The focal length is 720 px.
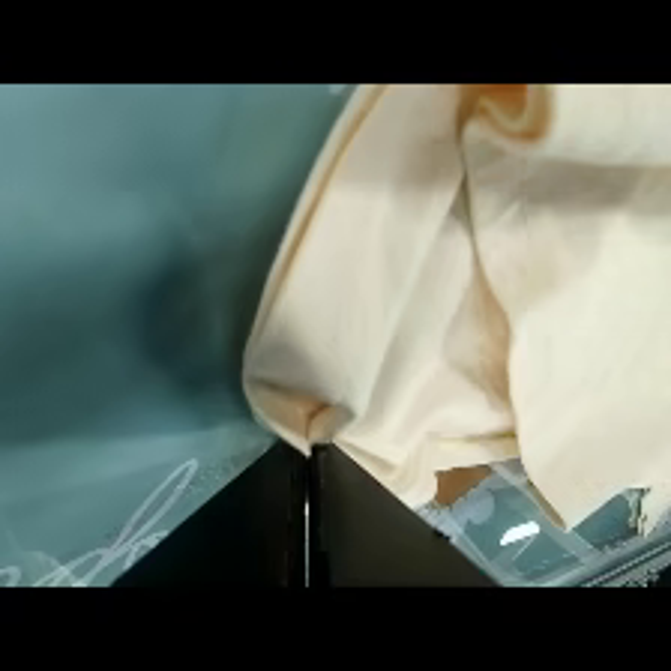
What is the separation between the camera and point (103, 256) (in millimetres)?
95

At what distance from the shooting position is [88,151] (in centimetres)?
8.6

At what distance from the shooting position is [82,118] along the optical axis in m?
0.083

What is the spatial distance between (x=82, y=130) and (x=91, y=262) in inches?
0.71

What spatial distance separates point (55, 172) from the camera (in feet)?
0.280

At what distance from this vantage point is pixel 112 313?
102 millimetres

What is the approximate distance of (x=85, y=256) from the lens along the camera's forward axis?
9.4 centimetres

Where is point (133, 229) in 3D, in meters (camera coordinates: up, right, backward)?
(0.016, -0.024, -0.095)

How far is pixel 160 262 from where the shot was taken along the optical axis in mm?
100

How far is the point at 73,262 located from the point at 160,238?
0.012 meters

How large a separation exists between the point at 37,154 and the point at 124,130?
10 mm

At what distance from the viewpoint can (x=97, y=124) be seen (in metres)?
0.084

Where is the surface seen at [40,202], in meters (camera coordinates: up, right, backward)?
(0.017, -0.033, -0.087)

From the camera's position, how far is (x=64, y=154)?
0.085 metres

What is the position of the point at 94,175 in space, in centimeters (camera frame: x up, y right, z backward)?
(2.1, -2.7, -8.8)
